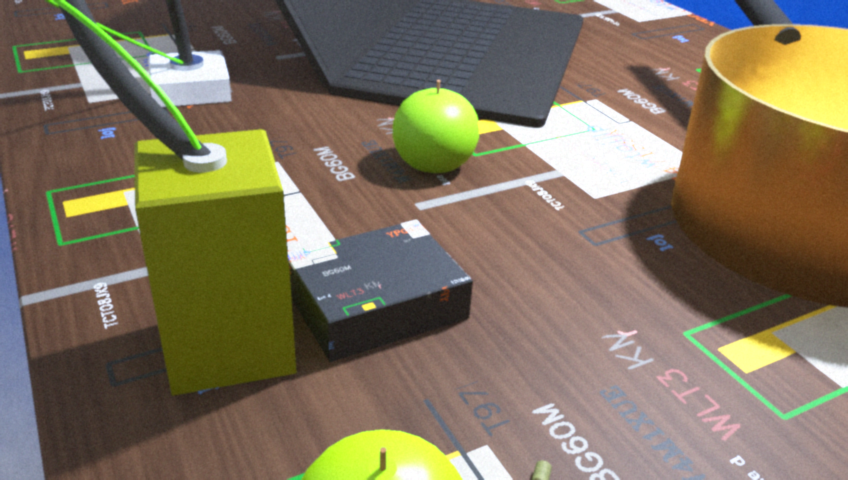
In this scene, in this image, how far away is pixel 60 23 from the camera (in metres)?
0.841

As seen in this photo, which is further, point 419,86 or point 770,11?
point 419,86

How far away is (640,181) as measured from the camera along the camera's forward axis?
60.4cm

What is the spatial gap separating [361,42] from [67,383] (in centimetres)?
48.6

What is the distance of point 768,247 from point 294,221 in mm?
311

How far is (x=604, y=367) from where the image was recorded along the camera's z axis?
0.426m

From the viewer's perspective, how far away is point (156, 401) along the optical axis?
15.41 inches

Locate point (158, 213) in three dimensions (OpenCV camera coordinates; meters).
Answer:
(-0.115, -0.012, 0.334)

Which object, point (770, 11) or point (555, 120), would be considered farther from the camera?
point (555, 120)

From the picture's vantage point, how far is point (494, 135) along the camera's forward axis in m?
0.660

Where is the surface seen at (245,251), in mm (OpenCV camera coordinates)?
(-83, 5, 358)

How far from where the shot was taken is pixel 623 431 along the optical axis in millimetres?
388

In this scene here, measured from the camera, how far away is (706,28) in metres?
0.923

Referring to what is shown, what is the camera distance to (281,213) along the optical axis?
0.352m

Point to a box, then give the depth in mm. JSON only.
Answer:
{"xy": [377, 288], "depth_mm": 429}

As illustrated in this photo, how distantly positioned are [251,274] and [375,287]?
0.084 meters

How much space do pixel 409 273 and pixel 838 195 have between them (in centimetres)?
25.1

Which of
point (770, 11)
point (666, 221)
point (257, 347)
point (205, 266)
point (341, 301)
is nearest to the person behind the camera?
point (205, 266)
